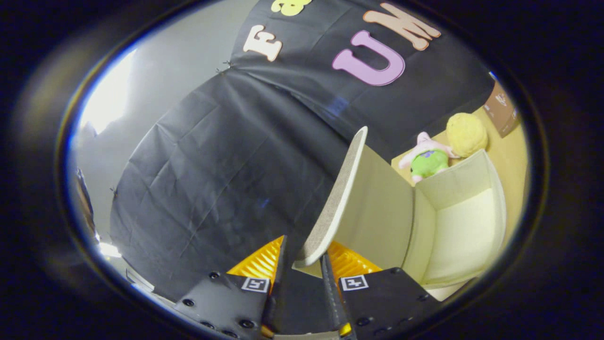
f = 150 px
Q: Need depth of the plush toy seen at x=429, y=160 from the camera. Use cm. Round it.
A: 37
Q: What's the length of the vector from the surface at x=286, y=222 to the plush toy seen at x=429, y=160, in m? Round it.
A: 0.62
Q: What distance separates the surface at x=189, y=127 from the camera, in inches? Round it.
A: 26
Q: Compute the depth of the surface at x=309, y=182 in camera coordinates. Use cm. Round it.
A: 73
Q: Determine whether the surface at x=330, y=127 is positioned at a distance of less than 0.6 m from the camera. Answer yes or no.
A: No.
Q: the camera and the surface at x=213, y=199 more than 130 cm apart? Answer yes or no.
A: No.
